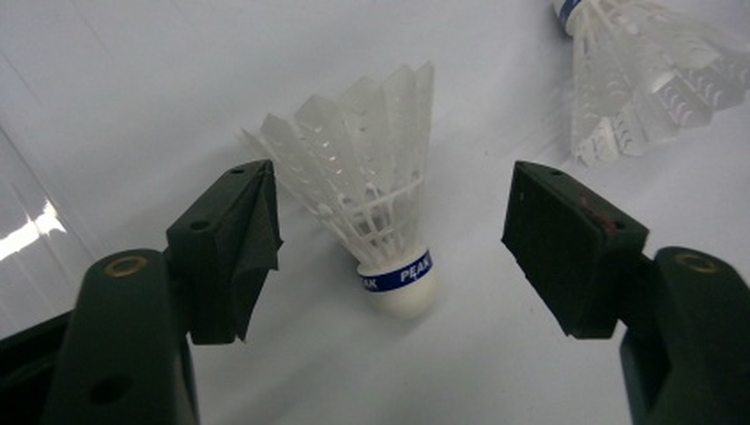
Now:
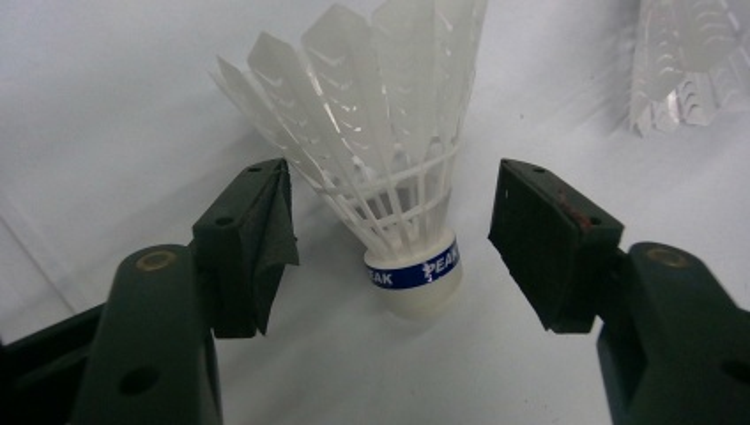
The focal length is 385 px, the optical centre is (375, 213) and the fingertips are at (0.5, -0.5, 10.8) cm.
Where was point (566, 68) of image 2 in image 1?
[520, 114]
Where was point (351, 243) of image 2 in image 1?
[344, 259]
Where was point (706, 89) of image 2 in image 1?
[636, 127]
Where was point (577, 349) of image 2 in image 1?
[548, 345]
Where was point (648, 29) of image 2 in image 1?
[578, 82]
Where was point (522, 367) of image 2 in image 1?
[499, 361]
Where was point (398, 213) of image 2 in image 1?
[376, 232]
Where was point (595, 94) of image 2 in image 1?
[545, 134]
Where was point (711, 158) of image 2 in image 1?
[649, 182]
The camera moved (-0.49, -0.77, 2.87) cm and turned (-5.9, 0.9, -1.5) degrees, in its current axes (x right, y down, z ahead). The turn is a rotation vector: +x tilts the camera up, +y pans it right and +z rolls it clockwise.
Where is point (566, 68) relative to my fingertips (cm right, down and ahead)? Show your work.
Same point in image 1: (520, 114)
Lens distortion: small
Without the rotation = (520, 114) rotated by (5.9, -0.9, 1.5) degrees = (521, 75)
Parallax in x = 521 - 566 = -45 px
Pixels from centre = 521 - 375 = 146 px
Depth = (focal length · move right - pixels from centre · move ahead) / parallax = (385 · (-0.49) - 146 · 2.87) / (-45) = (-188.65 - 419.02) / (-45) = -607.67 / (-45) = 13.5 cm
Right of the camera = (x - centre x) · depth / focal length = (566 - 375) · 13.5 / 385 = 6.7 cm
Down from the camera = (y - centre y) · depth / focal length = (68 - 213) · 13.5 / 385 = -5.1 cm
Offset = (right, down, depth) - fingertips = (6.7, -5.1, 13.5) - (0.5, -0.5, 10.8) = (6.2, -4.6, 2.7) cm
Would closing now pinch that exact spot? no
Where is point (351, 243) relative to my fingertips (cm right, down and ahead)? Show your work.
Same point in image 1: (344, 259)
Lens distortion: small
Without the rotation = (344, 259) rotated by (5.9, -0.9, 1.5) degrees = (337, 218)
Parallax in y = 218 - 243 = -25 px
Pixels from centre = 218 - 213 = 5 px
Depth = (focal length · move down - pixels from centre · move ahead) / parallax = (385 · (-0.77) - 5 · 2.87) / (-25) = (-296.45 - 14.35) / (-25) = -310.8 / (-25) = 12.4 cm
Right of the camera = (x - centre x) · depth / focal length = (351 - 375) · 12.4 / 385 = -0.8 cm
Down from the camera = (y - centre y) · depth / focal length = (243 - 213) · 12.4 / 385 = 1.0 cm
Offset = (right, down, depth) - fingertips = (-0.8, 1.0, 12.4) - (0.5, -0.5, 10.8) = (-1.3, 1.5, 1.6) cm
Would closing now pinch that exact spot? no
